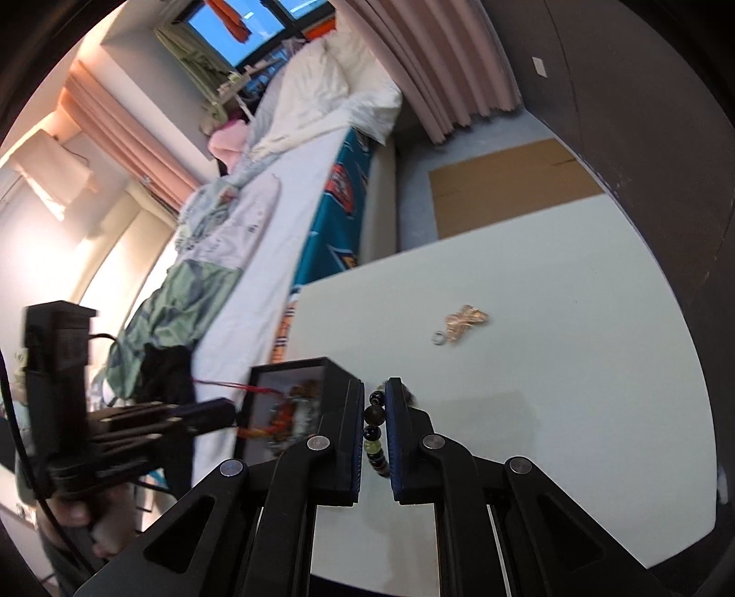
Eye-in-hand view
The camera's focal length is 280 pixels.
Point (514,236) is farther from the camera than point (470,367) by 4.2 centimetres.
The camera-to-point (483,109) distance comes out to 115.1 centimetres.
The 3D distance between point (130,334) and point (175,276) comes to 19.8 centimetres.
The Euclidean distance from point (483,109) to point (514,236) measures 143.7 centimetres.
